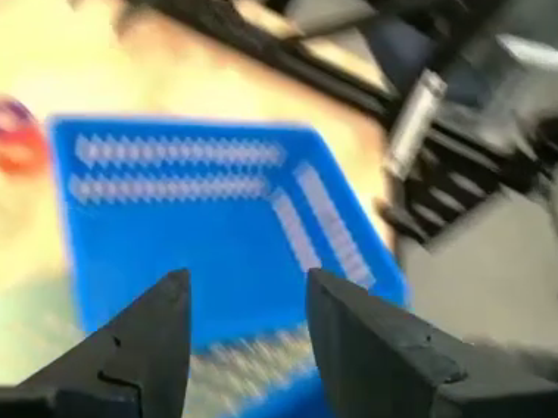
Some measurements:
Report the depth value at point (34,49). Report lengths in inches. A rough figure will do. 20 inches
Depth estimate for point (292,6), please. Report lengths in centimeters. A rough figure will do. 107 centimeters
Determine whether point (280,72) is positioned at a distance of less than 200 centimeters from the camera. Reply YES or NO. YES
